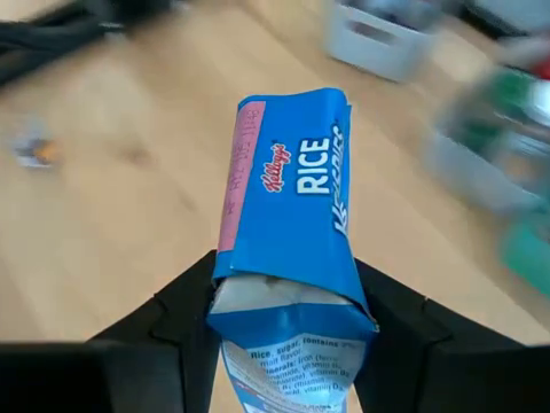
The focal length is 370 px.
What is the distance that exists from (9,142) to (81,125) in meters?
0.086

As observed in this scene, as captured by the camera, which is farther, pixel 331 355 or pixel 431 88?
pixel 431 88

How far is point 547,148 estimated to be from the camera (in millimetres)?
377

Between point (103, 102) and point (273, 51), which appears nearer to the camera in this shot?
point (103, 102)

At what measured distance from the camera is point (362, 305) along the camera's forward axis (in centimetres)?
7.5

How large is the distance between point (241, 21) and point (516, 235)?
436 mm

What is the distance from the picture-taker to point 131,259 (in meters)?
0.372

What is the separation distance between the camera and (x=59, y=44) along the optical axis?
18.11 inches

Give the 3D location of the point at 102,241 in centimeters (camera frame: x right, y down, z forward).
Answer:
(-18.1, 3.7, 37.8)

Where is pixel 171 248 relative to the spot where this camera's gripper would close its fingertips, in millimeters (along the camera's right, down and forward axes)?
(-110, 26, 271)

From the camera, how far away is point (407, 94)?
491mm

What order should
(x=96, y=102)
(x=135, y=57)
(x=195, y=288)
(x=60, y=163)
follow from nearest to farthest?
1. (x=195, y=288)
2. (x=60, y=163)
3. (x=96, y=102)
4. (x=135, y=57)

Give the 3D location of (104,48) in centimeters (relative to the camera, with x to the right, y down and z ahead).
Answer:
(-23.5, -21.7, 49.3)

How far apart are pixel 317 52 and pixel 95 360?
1.760ft

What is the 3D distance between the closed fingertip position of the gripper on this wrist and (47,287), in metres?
0.340

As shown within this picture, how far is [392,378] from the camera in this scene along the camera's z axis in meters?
0.073

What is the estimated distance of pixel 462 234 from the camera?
0.412m

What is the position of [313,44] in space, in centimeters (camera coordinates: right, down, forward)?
(5.2, -22.5, 52.0)

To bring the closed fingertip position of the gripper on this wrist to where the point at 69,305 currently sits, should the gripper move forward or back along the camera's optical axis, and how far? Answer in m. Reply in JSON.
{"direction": "forward", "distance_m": 0.238}

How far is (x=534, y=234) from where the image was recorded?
358mm

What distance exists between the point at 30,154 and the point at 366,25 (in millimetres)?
408

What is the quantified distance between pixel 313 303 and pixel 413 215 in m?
0.371

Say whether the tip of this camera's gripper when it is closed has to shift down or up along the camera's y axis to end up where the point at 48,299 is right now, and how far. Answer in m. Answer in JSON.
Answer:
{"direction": "down", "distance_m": 0.074}

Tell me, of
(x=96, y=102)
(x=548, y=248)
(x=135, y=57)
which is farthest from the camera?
(x=135, y=57)

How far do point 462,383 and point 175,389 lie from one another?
4.2 centimetres

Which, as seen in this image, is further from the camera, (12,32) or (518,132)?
(12,32)

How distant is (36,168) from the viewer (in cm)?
40.8
